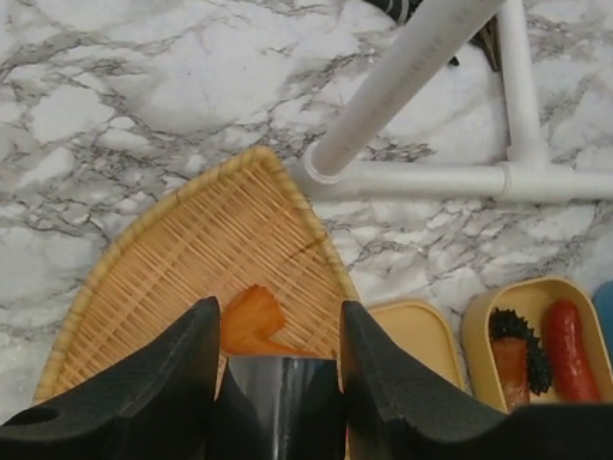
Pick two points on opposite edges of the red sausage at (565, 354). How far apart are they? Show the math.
Physical span ≈ 2.8 cm
Endpoints: (548, 359), (584, 349)
Span in pixels = sqrt((584 - 548)^2 + (359 - 349)^2) = 37 px
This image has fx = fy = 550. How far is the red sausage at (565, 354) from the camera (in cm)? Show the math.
Depth = focal length * physical span / span in pixels = 550 * 2.8 / 37 = 41.6 cm
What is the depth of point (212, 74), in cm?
43.8
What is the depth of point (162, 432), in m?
0.085
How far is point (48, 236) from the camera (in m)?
0.384
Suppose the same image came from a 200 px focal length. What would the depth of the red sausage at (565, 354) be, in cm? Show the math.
Depth = focal length * physical span / span in pixels = 200 * 2.8 / 37 = 15.1 cm
